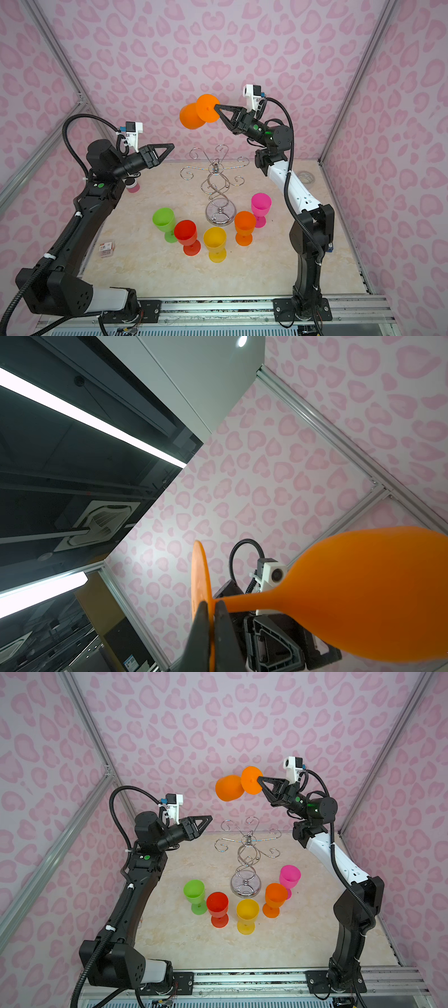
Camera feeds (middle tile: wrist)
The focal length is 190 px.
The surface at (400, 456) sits 52.8 cm from the camera.
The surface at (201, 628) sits 7.3 cm from the camera.
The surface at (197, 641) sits 6.7 cm from the camera.
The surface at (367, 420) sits 52.7 cm from the camera.
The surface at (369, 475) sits 63.1 cm from the camera.
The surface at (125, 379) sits 194.8 cm from the camera.
